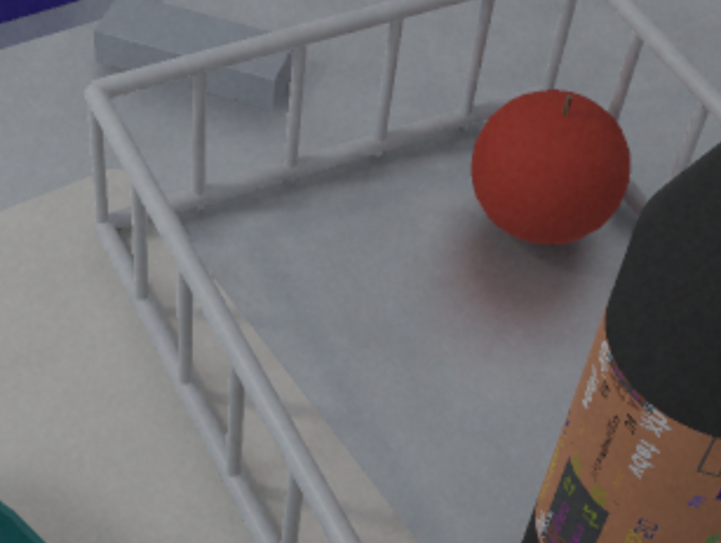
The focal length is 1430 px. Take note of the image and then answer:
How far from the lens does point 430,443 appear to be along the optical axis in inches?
23.31

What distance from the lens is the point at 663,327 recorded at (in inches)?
15.89

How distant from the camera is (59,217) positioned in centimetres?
65.2

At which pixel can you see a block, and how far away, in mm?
[189,31], 719 mm

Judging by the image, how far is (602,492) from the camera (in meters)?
0.463

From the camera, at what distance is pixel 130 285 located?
617mm

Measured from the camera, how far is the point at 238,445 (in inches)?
21.30

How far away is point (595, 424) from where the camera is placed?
1.487 ft

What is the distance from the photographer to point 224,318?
1.658ft
